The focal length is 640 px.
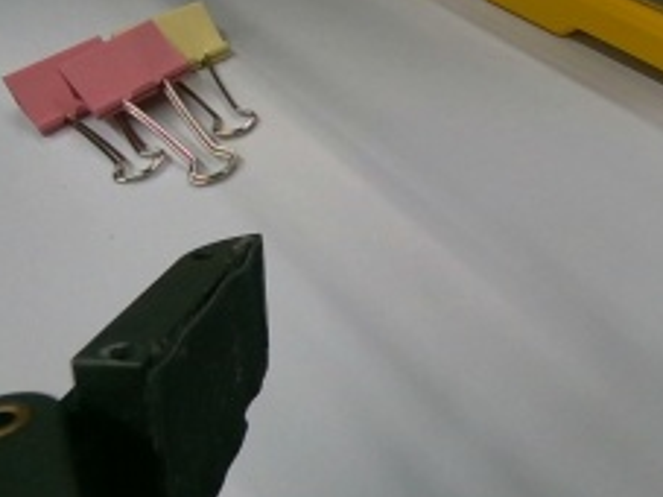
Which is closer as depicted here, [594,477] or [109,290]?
[594,477]

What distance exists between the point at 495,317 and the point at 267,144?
0.118 meters

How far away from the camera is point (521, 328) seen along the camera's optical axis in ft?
0.625

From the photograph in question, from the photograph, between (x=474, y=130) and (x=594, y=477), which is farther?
(x=474, y=130)

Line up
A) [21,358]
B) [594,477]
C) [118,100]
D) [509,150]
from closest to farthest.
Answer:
[594,477]
[21,358]
[509,150]
[118,100]

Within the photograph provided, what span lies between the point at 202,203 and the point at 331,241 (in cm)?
5.3

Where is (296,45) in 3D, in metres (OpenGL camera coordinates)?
(-0.015, 0.095, -0.301)

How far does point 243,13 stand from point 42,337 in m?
0.187

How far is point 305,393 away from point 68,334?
8.1 cm

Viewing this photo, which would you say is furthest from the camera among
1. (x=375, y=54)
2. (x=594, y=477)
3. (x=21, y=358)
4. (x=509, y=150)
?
(x=375, y=54)

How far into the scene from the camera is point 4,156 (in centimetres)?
27.6

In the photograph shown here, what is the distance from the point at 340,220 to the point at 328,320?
0.041 m

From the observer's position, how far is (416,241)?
0.715ft

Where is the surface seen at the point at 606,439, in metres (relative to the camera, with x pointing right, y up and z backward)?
(0.075, -0.052, -0.165)

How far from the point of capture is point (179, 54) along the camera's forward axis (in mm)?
271

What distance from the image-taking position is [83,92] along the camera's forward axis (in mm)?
264

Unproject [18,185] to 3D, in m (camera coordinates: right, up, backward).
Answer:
(-0.118, 0.025, -0.264)

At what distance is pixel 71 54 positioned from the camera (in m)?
0.280

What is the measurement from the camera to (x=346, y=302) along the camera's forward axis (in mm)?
207

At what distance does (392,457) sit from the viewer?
0.173m

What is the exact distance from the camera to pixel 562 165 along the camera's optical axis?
23.0 centimetres

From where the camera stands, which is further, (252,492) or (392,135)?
(392,135)

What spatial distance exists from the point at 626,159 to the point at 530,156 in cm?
3.7
